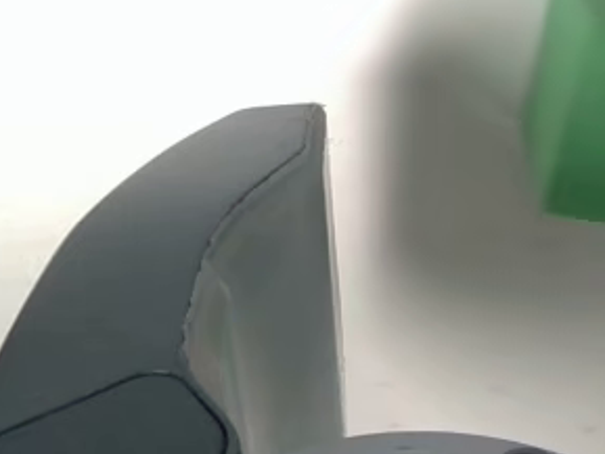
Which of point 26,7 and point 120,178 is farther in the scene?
point 120,178

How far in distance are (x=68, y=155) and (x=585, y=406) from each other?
0.156 m

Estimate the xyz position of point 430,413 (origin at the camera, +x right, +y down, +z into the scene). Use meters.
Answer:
(0.037, 0.054, 0.239)

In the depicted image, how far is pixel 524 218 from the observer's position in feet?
0.654

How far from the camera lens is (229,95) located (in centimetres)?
19.3

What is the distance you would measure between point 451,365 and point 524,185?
0.060 m

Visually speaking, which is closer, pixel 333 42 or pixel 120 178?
pixel 333 42

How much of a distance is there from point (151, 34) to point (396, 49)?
0.185ft

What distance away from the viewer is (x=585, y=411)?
0.756 ft

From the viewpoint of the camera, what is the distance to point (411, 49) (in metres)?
0.180

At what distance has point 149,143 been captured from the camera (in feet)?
0.666

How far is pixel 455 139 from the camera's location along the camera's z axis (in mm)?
191

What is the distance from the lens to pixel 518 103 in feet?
0.602

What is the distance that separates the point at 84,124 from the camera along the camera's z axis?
0.203 meters

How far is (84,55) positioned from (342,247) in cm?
7.9

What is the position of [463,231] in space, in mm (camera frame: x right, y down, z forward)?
(40, 1, 204)

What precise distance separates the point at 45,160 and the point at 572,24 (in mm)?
133

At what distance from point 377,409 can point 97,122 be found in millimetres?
114

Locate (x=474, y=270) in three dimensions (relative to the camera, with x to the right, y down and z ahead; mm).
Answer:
(44, 11, 210)

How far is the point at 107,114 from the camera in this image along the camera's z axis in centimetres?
20.0
